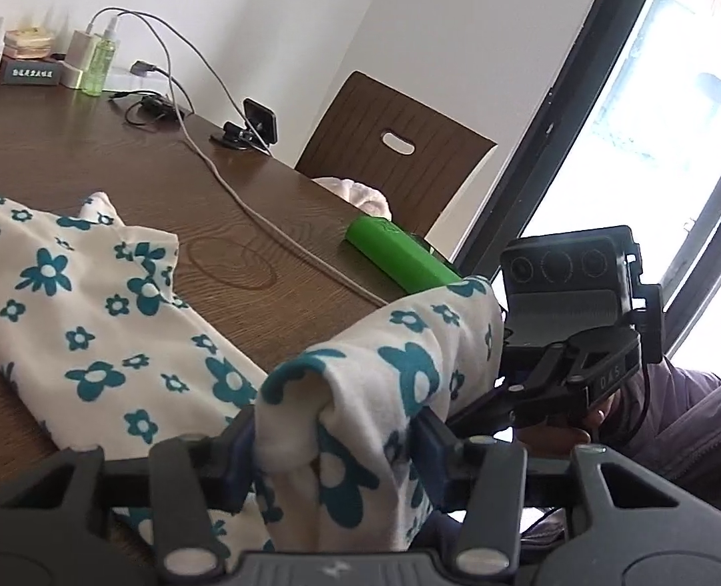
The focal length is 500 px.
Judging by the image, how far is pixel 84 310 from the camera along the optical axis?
0.220 m

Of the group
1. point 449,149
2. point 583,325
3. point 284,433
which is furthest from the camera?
point 449,149

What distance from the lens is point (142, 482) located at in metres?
0.086

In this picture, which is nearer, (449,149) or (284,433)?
(284,433)

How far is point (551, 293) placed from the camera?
30.5 cm

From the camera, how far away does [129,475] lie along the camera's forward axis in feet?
0.280

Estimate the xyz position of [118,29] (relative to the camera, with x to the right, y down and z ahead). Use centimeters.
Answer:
(-43.0, -47.8, 72.5)

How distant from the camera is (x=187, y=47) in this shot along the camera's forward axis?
90.4cm

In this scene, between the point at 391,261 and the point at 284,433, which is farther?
the point at 391,261

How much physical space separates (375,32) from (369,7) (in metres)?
0.088

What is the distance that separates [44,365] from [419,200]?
3.119 feet

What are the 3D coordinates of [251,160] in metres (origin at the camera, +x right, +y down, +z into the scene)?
(-0.155, -0.191, 0.683)

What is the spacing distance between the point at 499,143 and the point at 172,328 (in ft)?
4.155

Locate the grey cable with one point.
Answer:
(269, 225)

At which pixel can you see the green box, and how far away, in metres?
(398,257), 0.525 metres

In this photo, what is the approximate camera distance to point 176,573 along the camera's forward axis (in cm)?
5.5

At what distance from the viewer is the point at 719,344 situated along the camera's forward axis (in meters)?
1.475

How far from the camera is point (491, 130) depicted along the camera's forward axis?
4.328 ft

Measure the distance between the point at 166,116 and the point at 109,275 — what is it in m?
0.534
